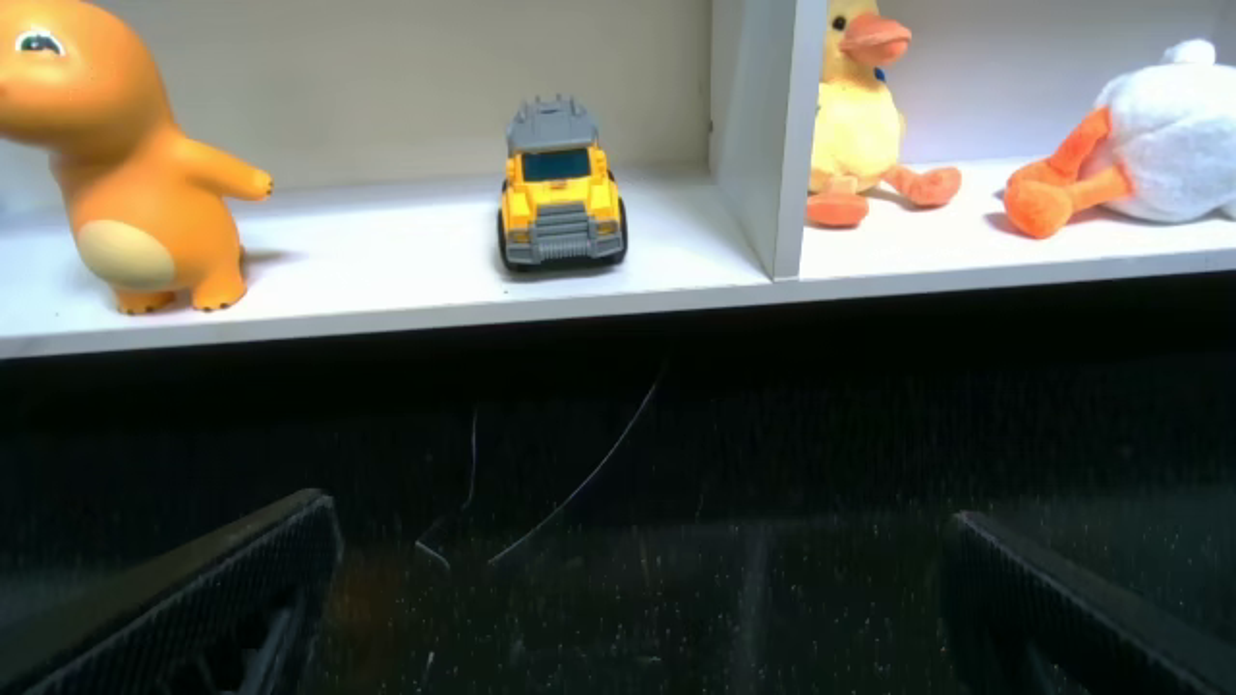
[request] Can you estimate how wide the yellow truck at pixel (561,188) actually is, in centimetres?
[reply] 5.6
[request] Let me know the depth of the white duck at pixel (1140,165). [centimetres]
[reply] 30.2
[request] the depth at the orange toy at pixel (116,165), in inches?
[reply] 10.9
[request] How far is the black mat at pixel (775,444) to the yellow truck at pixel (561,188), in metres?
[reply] 0.178
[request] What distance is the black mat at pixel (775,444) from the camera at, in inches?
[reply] 13.4
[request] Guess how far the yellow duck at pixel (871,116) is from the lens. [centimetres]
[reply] 33.8
